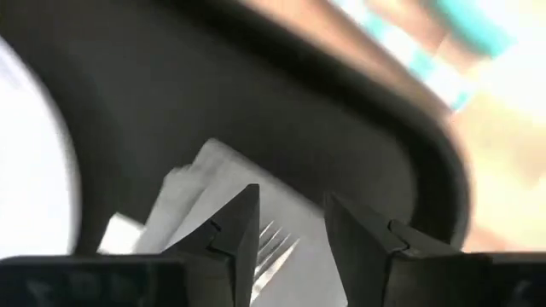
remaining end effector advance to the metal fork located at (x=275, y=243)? approximately 4.8 cm
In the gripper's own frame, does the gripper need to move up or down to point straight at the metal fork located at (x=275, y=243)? down
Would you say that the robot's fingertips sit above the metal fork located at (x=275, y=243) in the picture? yes
